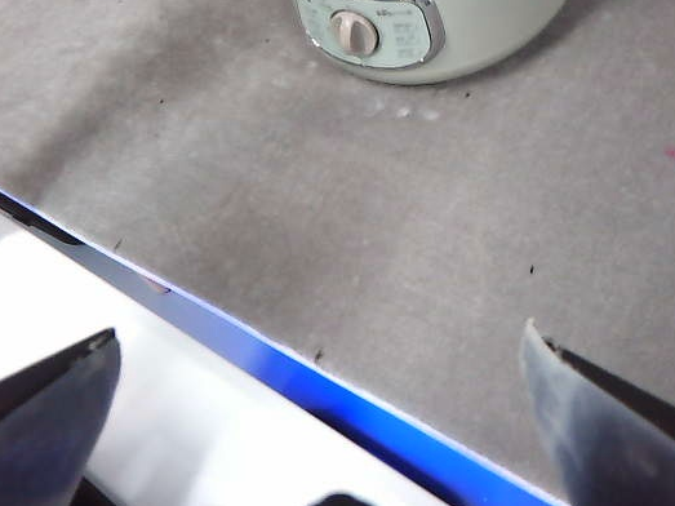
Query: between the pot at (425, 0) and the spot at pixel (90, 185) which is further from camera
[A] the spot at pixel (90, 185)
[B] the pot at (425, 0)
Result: [A] the spot at pixel (90, 185)
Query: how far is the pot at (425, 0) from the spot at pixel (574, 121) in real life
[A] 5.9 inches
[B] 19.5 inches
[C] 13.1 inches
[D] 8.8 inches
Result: [A] 5.9 inches
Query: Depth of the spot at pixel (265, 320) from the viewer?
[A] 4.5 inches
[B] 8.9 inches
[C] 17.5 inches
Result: [C] 17.5 inches
